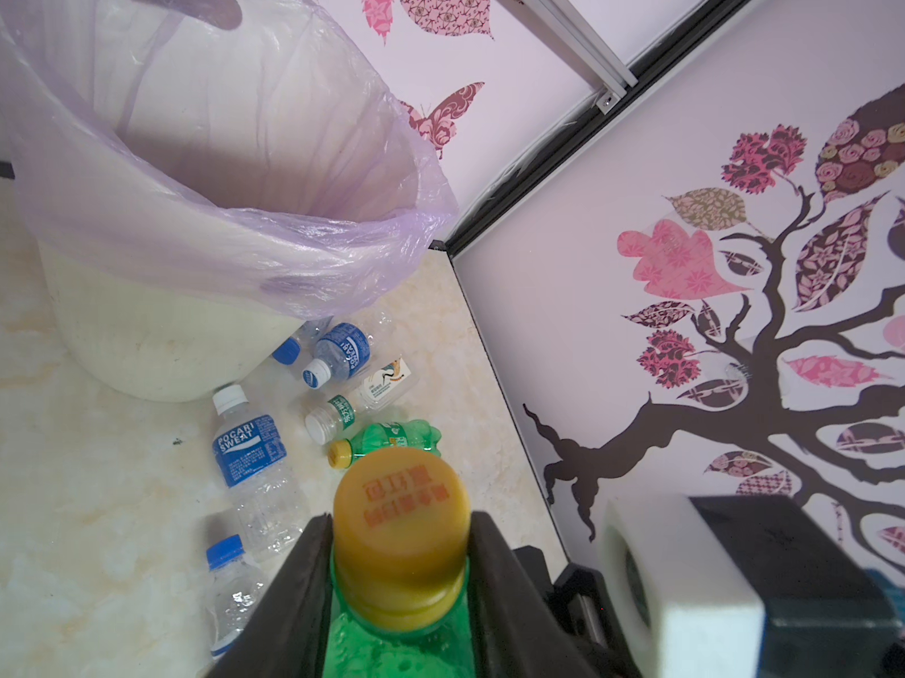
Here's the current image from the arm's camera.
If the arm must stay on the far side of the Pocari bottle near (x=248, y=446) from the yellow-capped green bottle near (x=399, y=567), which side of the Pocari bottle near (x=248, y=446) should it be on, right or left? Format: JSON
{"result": "left"}
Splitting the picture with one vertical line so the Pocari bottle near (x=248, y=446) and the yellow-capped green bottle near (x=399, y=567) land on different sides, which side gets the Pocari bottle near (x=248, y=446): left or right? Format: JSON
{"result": "left"}
